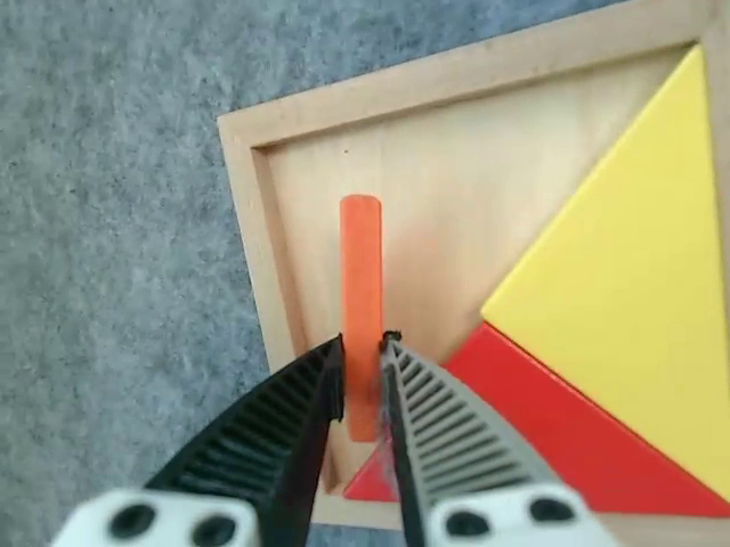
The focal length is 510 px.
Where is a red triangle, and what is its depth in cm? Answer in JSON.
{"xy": [546, 422], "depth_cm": 12.5}
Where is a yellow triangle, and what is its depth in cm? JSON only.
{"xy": [626, 262], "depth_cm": 11.2}
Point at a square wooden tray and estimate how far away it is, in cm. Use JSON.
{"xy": [245, 226], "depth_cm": 14.5}
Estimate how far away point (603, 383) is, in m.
0.118
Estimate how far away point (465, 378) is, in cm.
13.0
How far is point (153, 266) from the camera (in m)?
0.168
